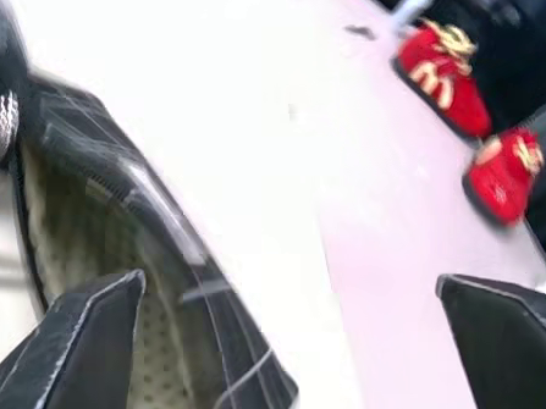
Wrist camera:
Q1. Between the spot at pixel (518, 364) and the spot at pixel (485, 260), what's closest to the camera?
A1. The spot at pixel (518, 364)

Q2. Between the spot at pixel (26, 344) and the spot at pixel (277, 143), what's closest to the camera?
A2. The spot at pixel (26, 344)

Q3. Between the spot at pixel (522, 171) and the spot at pixel (384, 10), what's closest to the camera?
A3. The spot at pixel (522, 171)

Q4. depth from camera for the spot at pixel (43, 346)
Roughly is fine. Write numbers in words.
A4. Sixty-six millimetres

